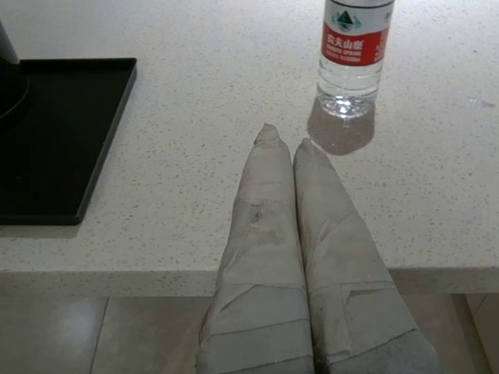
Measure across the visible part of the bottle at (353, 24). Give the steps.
Actual span ≈ 5.8 cm
Edge pixels: (324, 21), (389, 28)
Span in the image = √((389 - 324)² + (28 - 21)²) = 65 px
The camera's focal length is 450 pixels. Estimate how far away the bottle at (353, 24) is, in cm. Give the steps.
Depth = focal length × actual span / span in the image = 450 × 5.8 / 65 = 40.2 cm
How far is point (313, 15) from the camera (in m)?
0.62
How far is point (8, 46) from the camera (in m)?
0.45
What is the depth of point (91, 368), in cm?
111.1
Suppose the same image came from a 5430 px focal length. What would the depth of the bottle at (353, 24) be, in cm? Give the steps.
Depth = focal length × actual span / span in the image = 5430 × 5.8 / 65 = 484.5 cm
